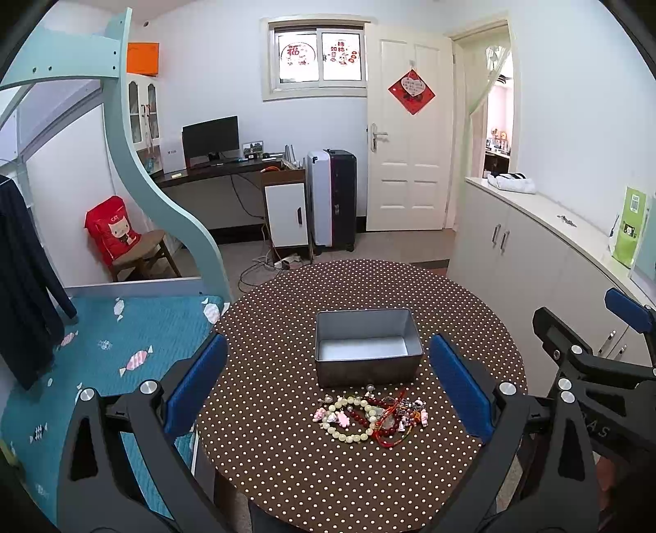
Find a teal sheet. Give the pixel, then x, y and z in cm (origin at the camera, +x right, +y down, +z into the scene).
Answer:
[123, 340], at (-79.1, 29.5, 70.1)

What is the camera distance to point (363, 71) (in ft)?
5.76

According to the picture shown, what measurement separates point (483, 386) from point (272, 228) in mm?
1769

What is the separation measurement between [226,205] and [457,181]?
226.4cm

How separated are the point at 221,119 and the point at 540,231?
2.28 metres

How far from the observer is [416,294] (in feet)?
1.67

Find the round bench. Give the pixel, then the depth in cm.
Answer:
[262, 458], 23.7 cm

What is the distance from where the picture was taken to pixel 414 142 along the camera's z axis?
77.27 inches

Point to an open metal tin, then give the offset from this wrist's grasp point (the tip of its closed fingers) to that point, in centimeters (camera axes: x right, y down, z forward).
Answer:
[367, 352], offset (6.3, 10.6, 25.5)

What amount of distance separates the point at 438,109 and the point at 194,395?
2.47 metres

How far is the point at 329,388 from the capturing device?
0.33 metres

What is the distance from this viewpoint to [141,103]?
1.31m

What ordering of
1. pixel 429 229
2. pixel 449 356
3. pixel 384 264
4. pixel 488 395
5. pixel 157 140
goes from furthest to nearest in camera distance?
pixel 429 229 → pixel 157 140 → pixel 384 264 → pixel 449 356 → pixel 488 395

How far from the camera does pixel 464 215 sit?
1286 millimetres

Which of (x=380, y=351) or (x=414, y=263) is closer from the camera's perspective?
(x=380, y=351)

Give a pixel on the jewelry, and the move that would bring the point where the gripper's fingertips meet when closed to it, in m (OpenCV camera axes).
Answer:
(370, 416), offset (0.055, 0.161, 0.148)

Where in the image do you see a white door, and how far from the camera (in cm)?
(405, 152), 201.4 cm

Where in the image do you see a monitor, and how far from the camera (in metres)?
(211, 137), 1.777 metres

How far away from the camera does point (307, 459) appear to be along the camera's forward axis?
239mm

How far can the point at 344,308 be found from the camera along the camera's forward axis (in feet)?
1.59

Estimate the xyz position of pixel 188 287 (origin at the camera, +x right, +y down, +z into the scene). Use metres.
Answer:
(-0.565, 0.091, 0.909)

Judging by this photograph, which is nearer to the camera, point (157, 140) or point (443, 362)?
point (443, 362)

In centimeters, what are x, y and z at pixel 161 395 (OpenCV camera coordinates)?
(-5.6, 4.3, 6.2)
